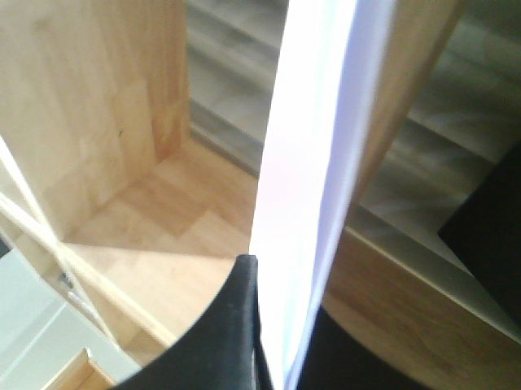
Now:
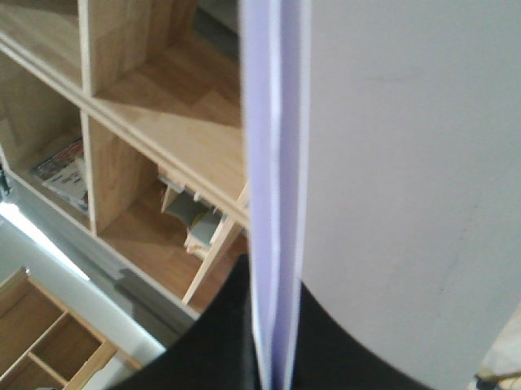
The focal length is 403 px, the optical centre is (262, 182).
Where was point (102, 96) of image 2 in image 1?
[73, 239]
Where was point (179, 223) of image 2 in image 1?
hidden
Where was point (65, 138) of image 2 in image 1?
hidden
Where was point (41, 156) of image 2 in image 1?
hidden
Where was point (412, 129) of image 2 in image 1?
out of view
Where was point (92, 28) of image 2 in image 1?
[31, 184]
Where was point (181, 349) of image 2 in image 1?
on the gripper
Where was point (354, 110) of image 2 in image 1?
out of view
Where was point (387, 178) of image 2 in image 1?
out of view
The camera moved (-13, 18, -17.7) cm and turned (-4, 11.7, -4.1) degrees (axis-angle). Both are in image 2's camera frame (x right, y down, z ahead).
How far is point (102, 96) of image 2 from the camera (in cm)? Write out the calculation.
Same point in image 1: (73, 239)
Lens distortion: small
With the camera's turn undone = (73, 239) rotated by (4, -11.7, 4.1) degrees = (-41, 198)
Shift in x = -41 − 102 = -143 px
Pixels from centre = -41 − 262 = -303 px
Depth = (focal length × move right − pixels from centre × move ahead) ÷ shift = (403 × (-13) − (-303) × (-17.7)) ÷ (-143) = (-5239 − 5363.1) ÷ (-143) = -10602.1 ÷ (-143) = 74.1 cm
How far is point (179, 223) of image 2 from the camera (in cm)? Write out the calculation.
Same point in image 1: hidden, so can't triangulate
Depth ≈ 126.1 cm
